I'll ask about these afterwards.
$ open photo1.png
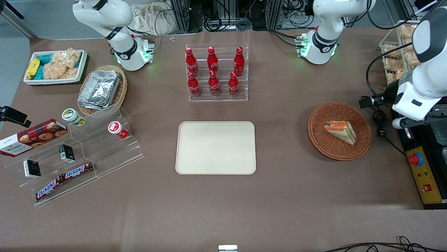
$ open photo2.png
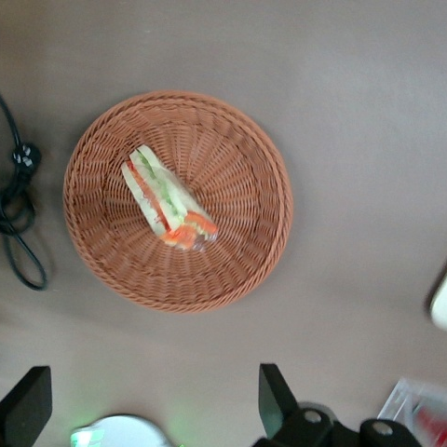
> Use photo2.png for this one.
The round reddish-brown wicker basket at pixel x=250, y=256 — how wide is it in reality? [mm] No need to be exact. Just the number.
293
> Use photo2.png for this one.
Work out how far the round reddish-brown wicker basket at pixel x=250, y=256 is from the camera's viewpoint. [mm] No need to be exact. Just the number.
499
